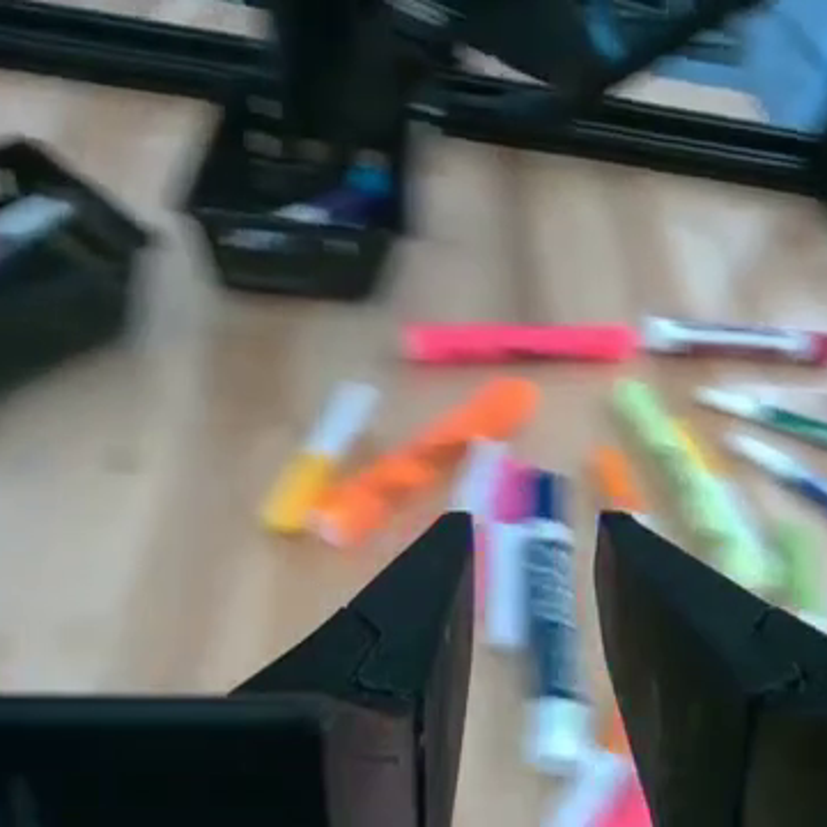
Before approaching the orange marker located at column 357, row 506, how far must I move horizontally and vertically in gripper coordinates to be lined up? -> 2.2 inches to the left, 3.0 inches down
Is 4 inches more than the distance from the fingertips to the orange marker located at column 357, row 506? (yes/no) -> No
